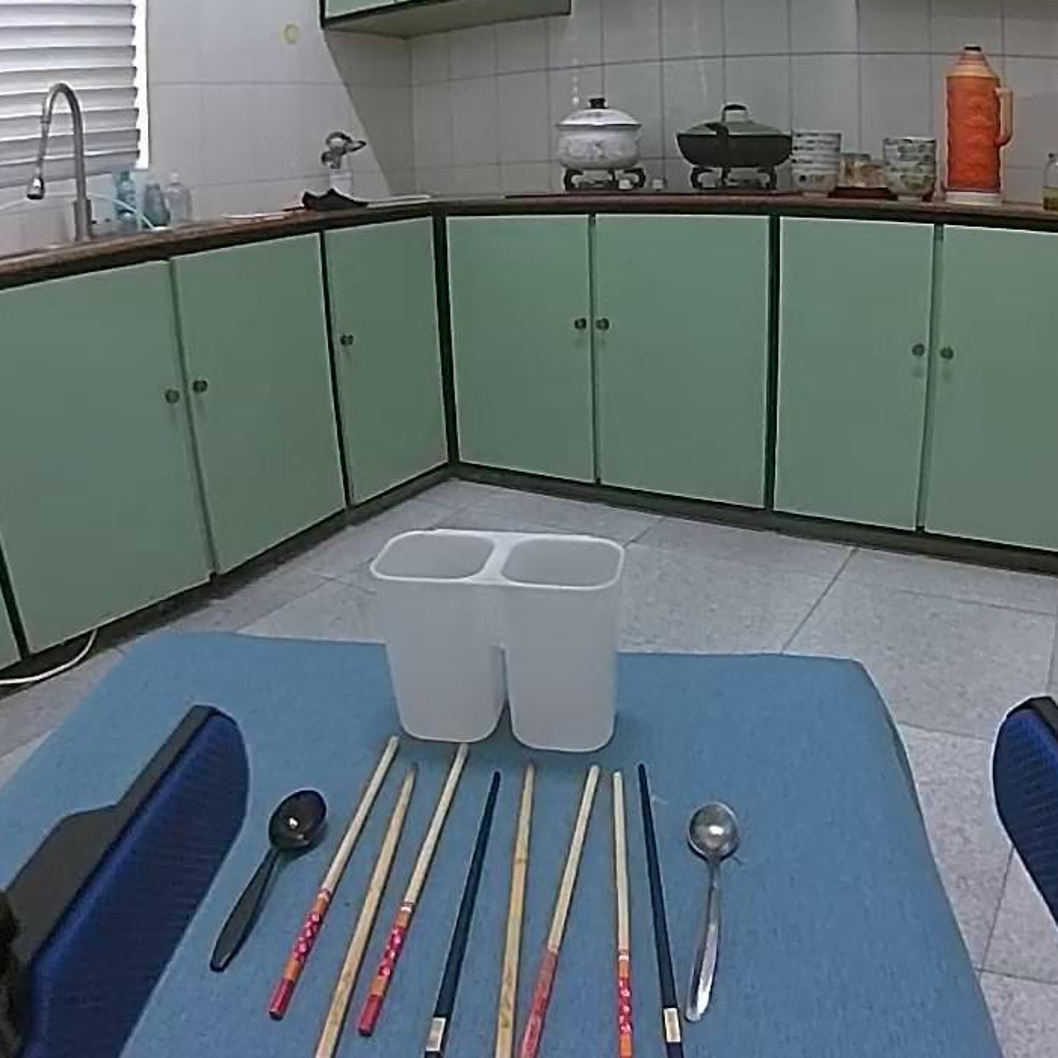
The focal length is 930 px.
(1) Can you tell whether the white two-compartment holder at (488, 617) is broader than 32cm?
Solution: No
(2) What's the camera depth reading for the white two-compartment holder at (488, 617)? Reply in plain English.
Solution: The white two-compartment holder at (488, 617) appears at a camera distance of 54.0cm.
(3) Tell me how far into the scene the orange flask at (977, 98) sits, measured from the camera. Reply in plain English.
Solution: Along the camera's viewing axis, the orange flask at (977, 98) is 175.6cm out.
